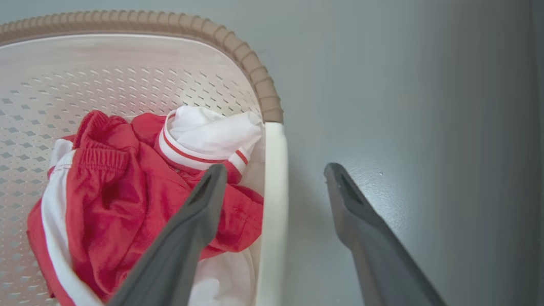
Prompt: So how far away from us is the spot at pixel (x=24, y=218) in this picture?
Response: 22.6 centimetres

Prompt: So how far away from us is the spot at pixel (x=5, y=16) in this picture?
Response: 33.7 centimetres

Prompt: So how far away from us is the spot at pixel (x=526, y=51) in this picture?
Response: 20.6 centimetres

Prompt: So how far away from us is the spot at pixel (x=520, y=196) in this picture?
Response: 19.5 centimetres

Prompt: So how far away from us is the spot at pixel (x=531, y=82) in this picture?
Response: 20.2 centimetres

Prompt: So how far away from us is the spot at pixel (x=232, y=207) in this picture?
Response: 18.0 centimetres

